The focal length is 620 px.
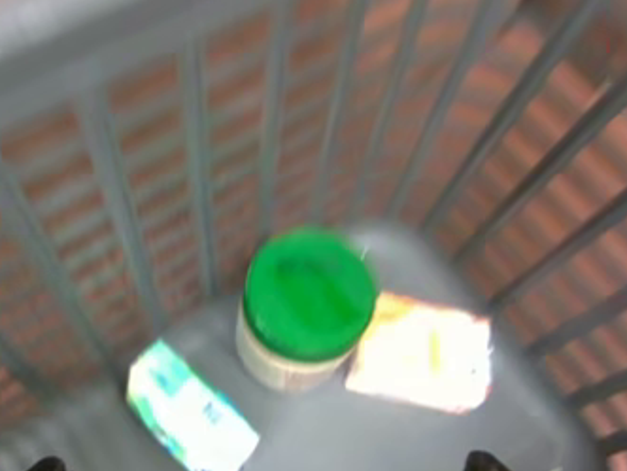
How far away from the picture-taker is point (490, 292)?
388 mm

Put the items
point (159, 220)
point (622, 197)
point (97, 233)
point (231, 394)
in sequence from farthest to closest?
point (231, 394), point (622, 197), point (159, 220), point (97, 233)

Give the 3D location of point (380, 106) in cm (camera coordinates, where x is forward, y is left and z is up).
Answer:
(30.7, -3.1, 6.2)

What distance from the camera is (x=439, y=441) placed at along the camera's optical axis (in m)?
0.366

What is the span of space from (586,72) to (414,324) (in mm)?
161

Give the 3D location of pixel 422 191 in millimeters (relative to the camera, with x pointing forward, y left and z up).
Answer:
(377, -63, 25)

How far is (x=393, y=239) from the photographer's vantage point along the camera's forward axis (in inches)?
16.15

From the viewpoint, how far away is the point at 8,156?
0.179m

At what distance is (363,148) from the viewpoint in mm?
332

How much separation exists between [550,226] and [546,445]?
140 millimetres

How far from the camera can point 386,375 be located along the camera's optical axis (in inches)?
13.86

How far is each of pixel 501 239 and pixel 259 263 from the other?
142 mm

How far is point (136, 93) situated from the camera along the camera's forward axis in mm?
196

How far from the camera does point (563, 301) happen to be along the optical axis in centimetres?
34.4

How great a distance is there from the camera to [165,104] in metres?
0.209

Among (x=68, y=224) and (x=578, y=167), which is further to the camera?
(x=578, y=167)

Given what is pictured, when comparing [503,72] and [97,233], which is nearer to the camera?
[97,233]

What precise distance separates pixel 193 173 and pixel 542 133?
167 millimetres

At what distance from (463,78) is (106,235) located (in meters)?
0.184

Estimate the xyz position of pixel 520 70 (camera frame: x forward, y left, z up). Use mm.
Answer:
(295, -93, 74)

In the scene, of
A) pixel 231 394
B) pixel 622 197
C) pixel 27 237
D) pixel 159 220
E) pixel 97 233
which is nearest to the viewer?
pixel 27 237

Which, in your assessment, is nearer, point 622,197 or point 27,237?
point 27,237
